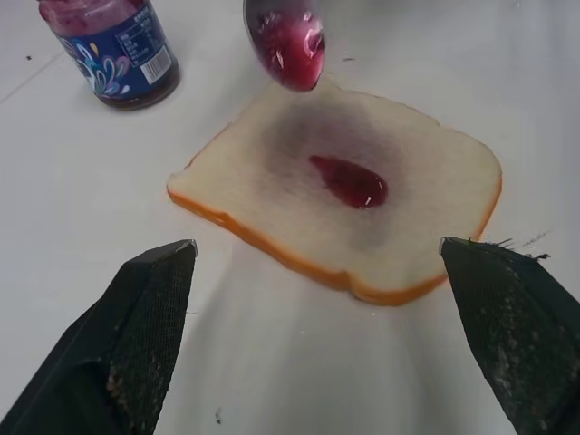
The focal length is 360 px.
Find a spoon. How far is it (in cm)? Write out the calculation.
Position in the image: (285, 27)
Edge pixels: (253, 45), (324, 45)
Span in the image = 324 - 253 = 71 px
True span: about 2.5 cm
Distance = focal length * true span / span in the image = 360 * 2.5 / 71 = 12.7 cm
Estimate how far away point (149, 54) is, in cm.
20.4
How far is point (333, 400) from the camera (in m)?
0.122
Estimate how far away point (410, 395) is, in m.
0.119
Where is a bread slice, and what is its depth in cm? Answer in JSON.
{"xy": [255, 183], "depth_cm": 16.1}
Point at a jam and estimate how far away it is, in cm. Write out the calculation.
Position in the image: (355, 185)
Edge pixels: (317, 169), (385, 199)
Span in the image = sqrt((385 - 317)^2 + (199 - 169)^2) = 74 px
True span: about 3.3 cm
Distance = focal length * true span / span in the image = 360 * 3.3 / 74 = 16.1 cm
